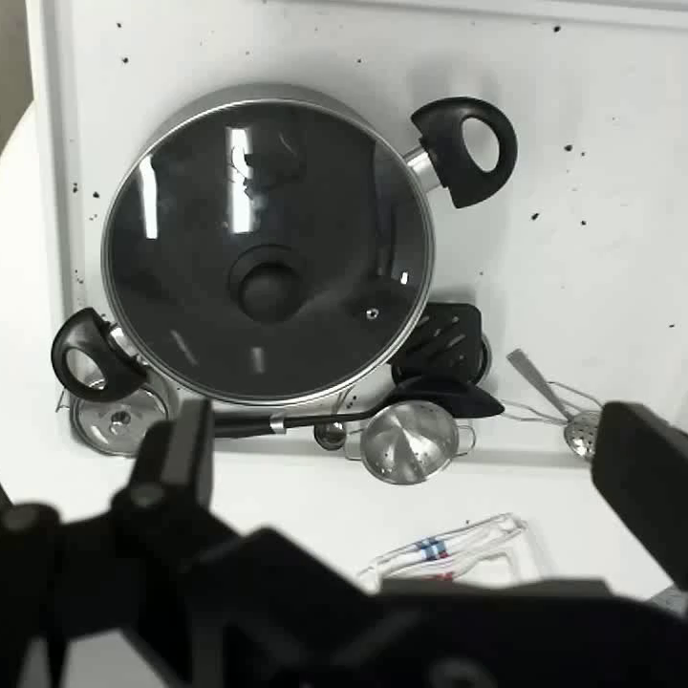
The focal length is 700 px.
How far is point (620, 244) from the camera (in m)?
0.647
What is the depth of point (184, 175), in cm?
49.8
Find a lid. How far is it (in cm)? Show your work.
Pixel: (269, 210)
Opposite edges: (101, 252), (433, 252)
Span in the image = 433 − 101 = 332 px
Physical span ≈ 24.7 cm
Depth = focal length × physical span ÷ span in the image = 700 × 24.7 ÷ 332 = 52.1 cm
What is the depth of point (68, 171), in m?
0.601
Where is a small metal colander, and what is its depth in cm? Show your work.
Pixel: (408, 442)
Opposite edges: (367, 469), (449, 414)
Span in the image = √((449 − 367)² + (469 − 414)²) = 99 px
Physical span ≈ 10.0 cm
Depth = focal length × physical span ÷ span in the image = 700 × 10.0 ÷ 99 = 70.7 cm
